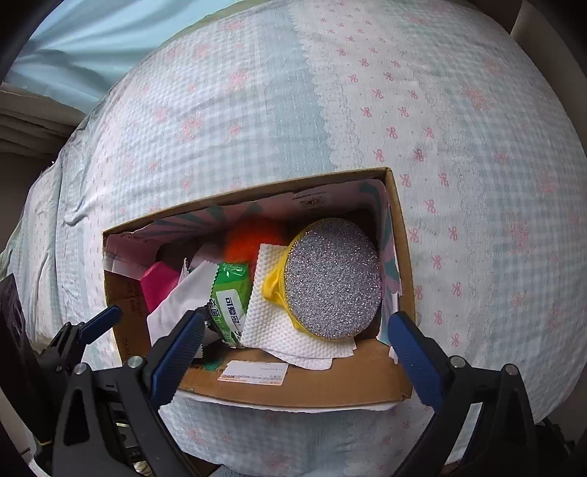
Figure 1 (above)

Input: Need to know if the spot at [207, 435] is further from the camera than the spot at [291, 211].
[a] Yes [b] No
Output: a
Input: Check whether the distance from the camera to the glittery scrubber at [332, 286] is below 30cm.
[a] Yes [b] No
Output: a
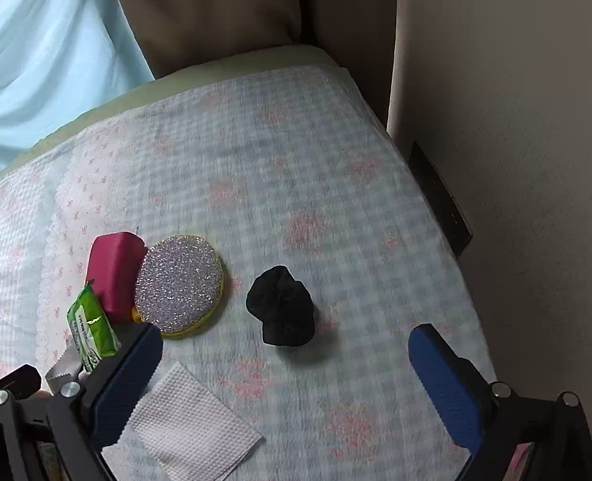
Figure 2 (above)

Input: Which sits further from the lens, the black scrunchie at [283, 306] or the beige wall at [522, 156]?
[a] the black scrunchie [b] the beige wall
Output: b
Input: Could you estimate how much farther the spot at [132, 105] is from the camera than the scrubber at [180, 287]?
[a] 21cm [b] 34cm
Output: a
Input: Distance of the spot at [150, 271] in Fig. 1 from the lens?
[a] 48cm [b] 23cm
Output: b
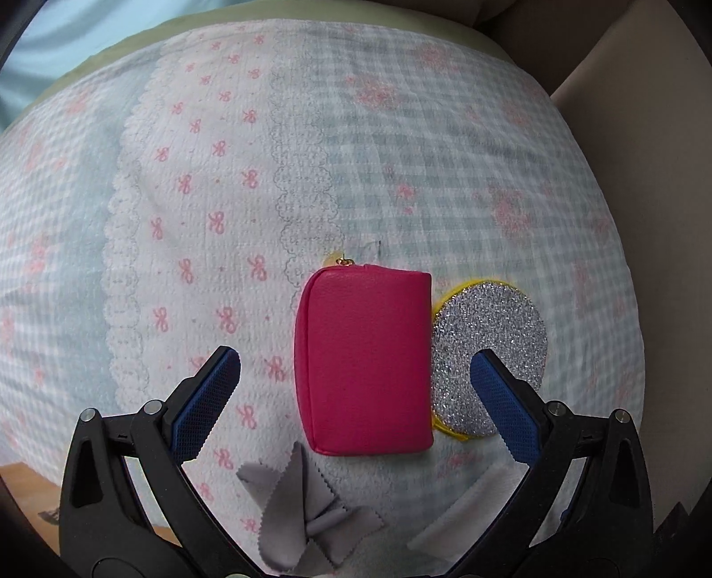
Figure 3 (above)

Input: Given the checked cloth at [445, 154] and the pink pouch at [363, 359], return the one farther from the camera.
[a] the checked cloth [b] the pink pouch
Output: a
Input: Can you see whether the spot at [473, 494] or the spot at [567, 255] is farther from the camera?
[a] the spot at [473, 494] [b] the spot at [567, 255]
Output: b
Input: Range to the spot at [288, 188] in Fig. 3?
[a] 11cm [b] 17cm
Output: b
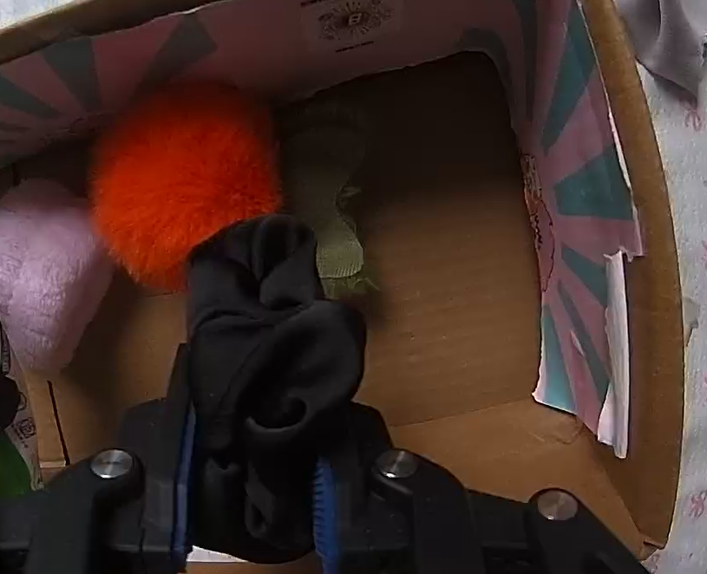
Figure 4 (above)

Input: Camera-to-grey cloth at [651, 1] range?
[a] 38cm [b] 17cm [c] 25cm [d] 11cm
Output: b
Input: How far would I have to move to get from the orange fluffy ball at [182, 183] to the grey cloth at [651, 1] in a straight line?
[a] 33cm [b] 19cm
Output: b
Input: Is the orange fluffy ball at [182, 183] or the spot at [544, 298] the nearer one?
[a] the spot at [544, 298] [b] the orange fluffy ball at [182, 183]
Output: b
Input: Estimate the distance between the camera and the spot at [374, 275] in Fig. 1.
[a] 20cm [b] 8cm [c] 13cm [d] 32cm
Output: a
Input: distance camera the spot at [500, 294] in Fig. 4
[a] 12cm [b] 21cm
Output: b
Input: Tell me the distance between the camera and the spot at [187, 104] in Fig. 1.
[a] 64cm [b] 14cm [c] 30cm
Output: c
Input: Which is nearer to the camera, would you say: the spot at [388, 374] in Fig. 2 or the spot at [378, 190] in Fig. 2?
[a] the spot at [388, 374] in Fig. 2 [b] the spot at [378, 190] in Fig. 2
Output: a
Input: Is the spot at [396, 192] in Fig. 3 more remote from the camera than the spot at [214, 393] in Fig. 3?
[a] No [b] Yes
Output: b
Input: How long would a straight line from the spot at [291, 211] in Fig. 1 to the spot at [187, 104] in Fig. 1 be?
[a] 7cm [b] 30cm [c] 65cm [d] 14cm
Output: b
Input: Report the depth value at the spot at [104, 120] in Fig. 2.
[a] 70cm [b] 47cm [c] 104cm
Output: b
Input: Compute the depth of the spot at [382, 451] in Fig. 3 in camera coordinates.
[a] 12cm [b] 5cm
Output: a
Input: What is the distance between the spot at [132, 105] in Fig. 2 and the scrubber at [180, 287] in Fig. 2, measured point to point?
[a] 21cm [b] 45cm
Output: b
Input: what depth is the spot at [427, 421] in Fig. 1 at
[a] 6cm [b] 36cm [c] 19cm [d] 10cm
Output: c
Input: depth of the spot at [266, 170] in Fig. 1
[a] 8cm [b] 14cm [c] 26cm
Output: c
